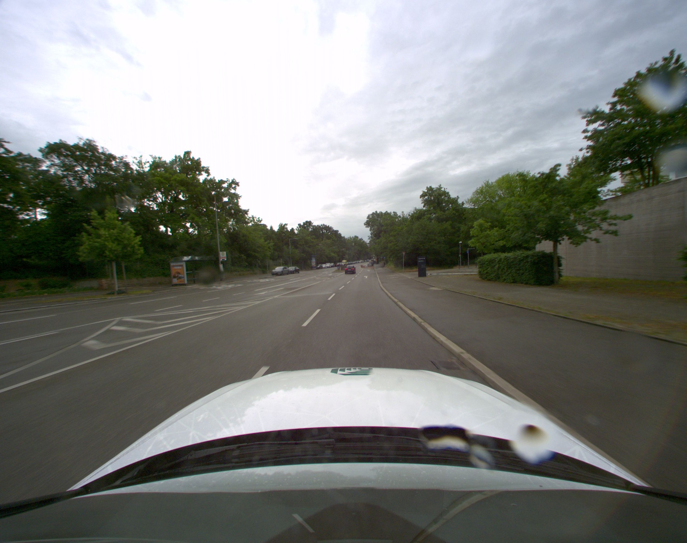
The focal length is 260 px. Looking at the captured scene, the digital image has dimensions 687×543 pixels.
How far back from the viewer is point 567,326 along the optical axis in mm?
5353

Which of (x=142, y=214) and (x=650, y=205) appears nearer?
(x=650, y=205)

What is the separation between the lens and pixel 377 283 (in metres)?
23.7

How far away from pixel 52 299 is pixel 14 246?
1200 centimetres

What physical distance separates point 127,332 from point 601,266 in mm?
22267

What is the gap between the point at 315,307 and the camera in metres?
10.3

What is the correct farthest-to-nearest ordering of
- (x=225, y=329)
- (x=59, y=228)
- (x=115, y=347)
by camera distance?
(x=59, y=228)
(x=225, y=329)
(x=115, y=347)

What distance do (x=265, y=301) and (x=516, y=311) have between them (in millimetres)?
10445

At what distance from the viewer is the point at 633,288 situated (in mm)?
9744

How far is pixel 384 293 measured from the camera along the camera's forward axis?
1543 centimetres

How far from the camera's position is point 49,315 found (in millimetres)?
9537

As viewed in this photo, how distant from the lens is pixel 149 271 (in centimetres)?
2668

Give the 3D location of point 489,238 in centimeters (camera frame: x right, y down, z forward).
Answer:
(1132, -251, 2055)

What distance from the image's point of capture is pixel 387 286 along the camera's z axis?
1952 cm

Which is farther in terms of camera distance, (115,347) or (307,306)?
(307,306)

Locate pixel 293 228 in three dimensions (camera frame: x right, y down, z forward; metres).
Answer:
(-15.74, -11.73, 74.04)

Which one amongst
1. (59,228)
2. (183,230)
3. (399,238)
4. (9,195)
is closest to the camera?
(9,195)

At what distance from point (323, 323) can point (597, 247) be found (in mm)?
17737

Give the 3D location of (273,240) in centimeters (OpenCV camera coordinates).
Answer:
(-1887, -729, 6500)

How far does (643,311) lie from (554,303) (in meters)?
2.00

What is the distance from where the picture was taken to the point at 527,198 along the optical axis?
13.7 metres

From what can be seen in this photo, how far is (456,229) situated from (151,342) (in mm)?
47284

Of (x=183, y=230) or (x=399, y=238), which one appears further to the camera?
(x=399, y=238)
